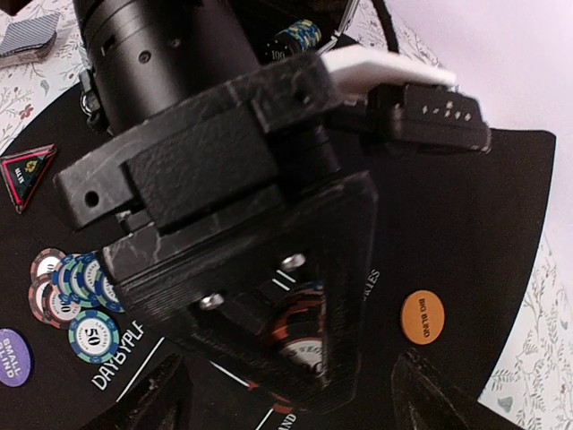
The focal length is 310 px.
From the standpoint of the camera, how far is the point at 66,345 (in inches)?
6.71

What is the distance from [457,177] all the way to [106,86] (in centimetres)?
33.8

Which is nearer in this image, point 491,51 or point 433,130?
point 433,130

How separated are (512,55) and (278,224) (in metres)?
0.436

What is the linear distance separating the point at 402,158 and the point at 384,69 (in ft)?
0.740

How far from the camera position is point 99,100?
8.5 centimetres

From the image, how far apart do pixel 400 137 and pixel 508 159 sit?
31.1 cm

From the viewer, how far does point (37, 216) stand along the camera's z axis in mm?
198

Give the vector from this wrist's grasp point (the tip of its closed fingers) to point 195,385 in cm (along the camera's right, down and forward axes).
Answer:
(-6.7, 6.9, 9.2)

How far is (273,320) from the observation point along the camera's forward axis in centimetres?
10.2

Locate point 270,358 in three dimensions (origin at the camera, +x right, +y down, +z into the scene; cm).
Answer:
(-0.5, 4.3, 8.2)

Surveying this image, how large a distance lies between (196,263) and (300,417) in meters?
0.192

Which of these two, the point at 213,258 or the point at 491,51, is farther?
the point at 491,51

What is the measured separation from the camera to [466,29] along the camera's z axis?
340 mm

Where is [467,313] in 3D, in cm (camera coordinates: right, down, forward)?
(17.3, 9.6, 24.8)

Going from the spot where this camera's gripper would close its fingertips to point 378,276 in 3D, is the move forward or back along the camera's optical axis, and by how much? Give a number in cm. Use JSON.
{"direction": "forward", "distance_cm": 15.3}

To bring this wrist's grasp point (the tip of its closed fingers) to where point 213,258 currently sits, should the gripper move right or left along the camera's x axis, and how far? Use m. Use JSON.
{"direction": "left", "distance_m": 0.017}

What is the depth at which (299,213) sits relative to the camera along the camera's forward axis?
6.5 centimetres

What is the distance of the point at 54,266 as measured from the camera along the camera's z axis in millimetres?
187

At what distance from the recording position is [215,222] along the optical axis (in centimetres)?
6.3

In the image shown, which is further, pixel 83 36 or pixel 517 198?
pixel 517 198

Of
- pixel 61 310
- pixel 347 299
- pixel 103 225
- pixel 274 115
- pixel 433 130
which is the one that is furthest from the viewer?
pixel 103 225

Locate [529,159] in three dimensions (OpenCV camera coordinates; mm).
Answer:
(291, -64, 284)

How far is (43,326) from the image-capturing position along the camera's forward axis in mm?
169

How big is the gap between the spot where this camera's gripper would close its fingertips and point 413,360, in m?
0.040

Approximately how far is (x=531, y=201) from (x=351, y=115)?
11.76 inches

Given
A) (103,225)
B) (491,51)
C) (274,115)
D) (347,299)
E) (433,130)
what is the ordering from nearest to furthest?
(274,115) < (347,299) < (433,130) < (103,225) < (491,51)
